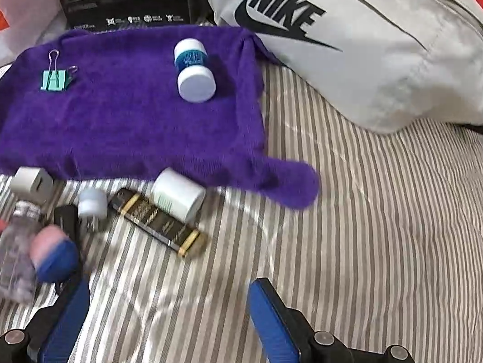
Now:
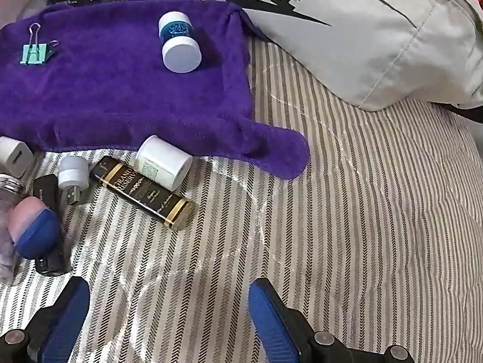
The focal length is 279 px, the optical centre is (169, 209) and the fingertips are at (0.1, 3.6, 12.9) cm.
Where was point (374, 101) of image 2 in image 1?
[386, 125]
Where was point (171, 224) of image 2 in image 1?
[184, 255]
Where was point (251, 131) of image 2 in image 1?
[261, 165]
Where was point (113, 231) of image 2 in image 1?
[130, 260]
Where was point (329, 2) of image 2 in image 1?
[339, 26]
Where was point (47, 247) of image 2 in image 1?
[67, 273]
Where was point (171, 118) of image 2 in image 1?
[185, 152]
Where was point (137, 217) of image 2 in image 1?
[152, 247]
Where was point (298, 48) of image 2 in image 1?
[311, 74]
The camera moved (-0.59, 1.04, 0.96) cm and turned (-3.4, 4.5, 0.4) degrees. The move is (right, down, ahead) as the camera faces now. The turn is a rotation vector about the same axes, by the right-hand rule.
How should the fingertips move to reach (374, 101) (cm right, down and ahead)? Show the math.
In image 1: (386, 125)
Lens distortion: too large to triangulate
Depth ~ 21.0 cm
Right of the camera ~ 20.8 cm
Down from the camera ~ -10.9 cm
Offset = (right, down, depth) - fingertips = (20.8, -10.9, 21.0) - (0.1, 3.6, 12.9) = (20.7, -14.5, 8.1) cm
Would closing now pinch that exact spot? no
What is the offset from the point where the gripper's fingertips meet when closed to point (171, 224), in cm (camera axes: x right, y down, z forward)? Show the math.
In image 1: (184, 255)
Lens distortion: small
With the camera's turn undone = (184, 255) rotated by (3.4, -4.5, -0.4) degrees = (162, 238)
Disparity in y = 238 - 224 = 14 px
Pixels from centre = 238 - 209 = 29 px
Depth = (focal length * move down - pixels from centre * move ahead) / disparity = (279 * 1.04 - 29 * 0.96) / 14 = (290.16 - 27.84) / 14 = 262.32 / 14 = 18.7 cm
Right of the camera = (x - centre x) * depth / focal length = (171 - 169) * 18.7 / 279 = 0.1 cm
Down from the camera = (y - centre y) * depth / focal length = (224 - 209) * 18.7 / 279 = 1.0 cm
Offset = (right, down, depth) - fingertips = (0.1, 1.0, 18.7) - (0.1, 3.6, 12.9) = (0.0, -2.6, 5.8) cm
Would closing now pinch that exact spot? no
